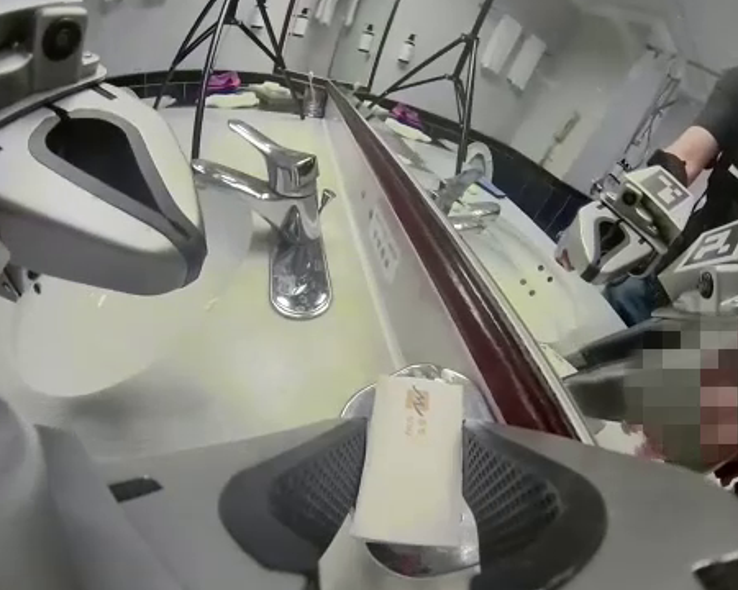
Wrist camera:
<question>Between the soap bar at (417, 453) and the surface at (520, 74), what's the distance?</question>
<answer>206.8cm</answer>
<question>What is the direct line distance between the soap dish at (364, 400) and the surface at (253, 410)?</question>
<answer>11.8cm</answer>
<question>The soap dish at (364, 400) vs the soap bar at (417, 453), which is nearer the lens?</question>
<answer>The soap bar</answer>
